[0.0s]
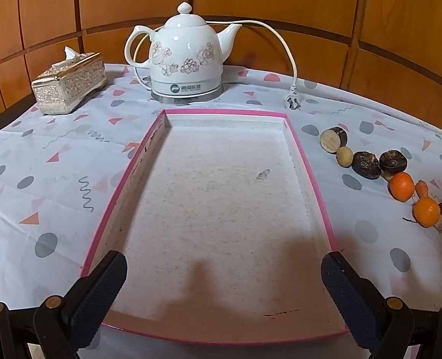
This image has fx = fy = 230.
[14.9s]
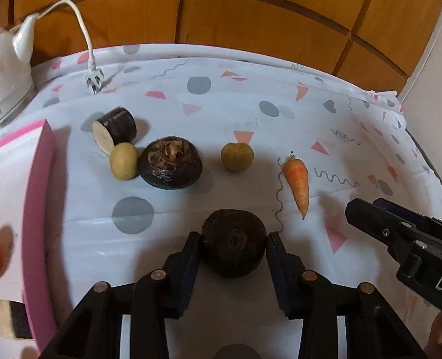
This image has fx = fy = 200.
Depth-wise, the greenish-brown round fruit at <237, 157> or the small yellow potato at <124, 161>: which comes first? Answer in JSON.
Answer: {"value": "small yellow potato"}
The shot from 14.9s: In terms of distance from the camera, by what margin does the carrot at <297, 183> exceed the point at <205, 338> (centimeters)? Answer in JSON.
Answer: {"value_cm": 8}
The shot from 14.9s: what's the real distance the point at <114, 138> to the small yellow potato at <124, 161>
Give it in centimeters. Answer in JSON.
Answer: {"value_cm": 2}
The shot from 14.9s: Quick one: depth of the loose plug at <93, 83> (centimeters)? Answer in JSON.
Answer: {"value_cm": 22}
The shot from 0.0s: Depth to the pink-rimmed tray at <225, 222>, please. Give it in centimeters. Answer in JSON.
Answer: {"value_cm": 22}
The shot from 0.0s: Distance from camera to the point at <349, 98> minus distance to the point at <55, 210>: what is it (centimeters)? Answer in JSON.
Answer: {"value_cm": 25}
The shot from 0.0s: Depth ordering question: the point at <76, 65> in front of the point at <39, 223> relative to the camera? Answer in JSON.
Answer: {"value": false}
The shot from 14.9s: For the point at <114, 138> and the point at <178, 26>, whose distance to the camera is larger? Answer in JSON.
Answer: {"value": "point at <178, 26>"}
